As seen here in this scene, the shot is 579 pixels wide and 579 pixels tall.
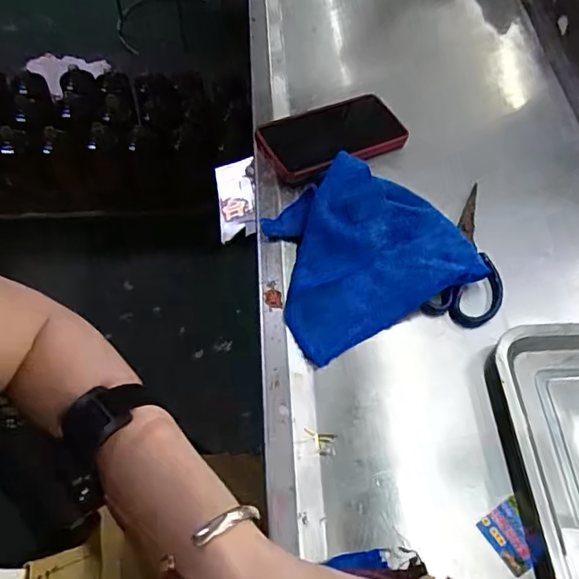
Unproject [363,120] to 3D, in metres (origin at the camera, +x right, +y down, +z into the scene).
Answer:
(0.086, -0.197, 0.628)

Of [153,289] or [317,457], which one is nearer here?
[317,457]

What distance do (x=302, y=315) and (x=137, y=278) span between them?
2.796ft

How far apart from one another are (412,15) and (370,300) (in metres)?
0.849

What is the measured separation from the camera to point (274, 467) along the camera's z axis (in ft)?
1.384

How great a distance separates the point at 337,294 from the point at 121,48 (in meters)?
1.504

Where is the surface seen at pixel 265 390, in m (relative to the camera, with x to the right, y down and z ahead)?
(-0.020, 0.086, 0.458)

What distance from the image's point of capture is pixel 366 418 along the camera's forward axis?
0.457 meters

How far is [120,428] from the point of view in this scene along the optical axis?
12.37 inches

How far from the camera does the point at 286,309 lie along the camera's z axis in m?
0.494

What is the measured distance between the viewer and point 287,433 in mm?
437

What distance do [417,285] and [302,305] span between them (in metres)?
0.112

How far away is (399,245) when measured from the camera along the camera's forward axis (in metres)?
0.531

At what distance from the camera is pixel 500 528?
420 millimetres

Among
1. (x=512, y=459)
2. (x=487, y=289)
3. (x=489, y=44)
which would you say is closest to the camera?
(x=512, y=459)

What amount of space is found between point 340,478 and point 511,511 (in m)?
0.139

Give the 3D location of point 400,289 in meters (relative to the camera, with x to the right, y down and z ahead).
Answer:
(0.105, 0.000, 0.509)

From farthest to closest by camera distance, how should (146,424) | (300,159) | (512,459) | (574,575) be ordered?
(300,159), (512,459), (574,575), (146,424)

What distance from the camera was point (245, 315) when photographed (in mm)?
1245

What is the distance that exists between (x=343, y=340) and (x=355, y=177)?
0.585 feet

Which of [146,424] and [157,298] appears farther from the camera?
[157,298]

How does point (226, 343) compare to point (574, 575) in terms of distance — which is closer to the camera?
point (574, 575)

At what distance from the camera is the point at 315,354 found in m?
0.484
